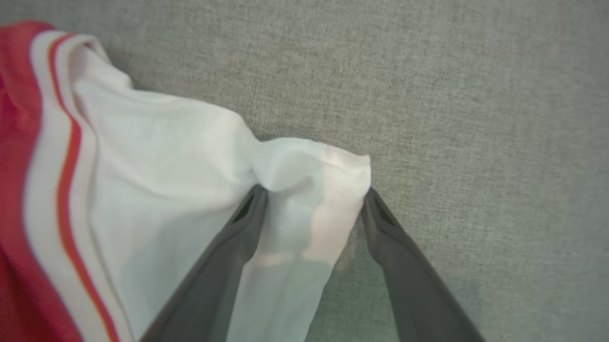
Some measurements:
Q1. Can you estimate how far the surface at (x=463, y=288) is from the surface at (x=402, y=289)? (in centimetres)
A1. Estimated: 6.8 centimetres.

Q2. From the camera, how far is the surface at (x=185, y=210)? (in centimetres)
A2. Estimated at 9.3 centimetres.

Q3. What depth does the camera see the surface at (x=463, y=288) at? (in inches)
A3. About 4.3 inches from the camera.

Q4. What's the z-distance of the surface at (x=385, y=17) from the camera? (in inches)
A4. Roughly 3.7 inches from the viewpoint.

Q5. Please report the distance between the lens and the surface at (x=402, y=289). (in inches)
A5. The surface at (x=402, y=289) sits about 2.7 inches away.

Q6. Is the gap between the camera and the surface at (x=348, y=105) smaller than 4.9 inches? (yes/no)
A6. yes

